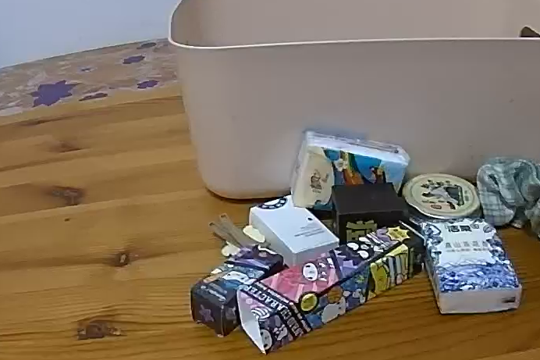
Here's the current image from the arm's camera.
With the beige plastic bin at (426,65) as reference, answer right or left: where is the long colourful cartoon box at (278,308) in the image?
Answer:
left
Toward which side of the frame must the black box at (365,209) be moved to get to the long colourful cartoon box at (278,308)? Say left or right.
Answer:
left
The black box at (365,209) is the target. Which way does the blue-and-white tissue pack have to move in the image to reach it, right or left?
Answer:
left
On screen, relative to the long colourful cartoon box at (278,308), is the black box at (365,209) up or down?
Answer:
up
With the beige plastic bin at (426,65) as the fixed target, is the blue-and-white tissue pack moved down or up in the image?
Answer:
up
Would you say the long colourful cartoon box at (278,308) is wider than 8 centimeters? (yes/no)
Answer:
No.
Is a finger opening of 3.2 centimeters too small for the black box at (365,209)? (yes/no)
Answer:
Yes.
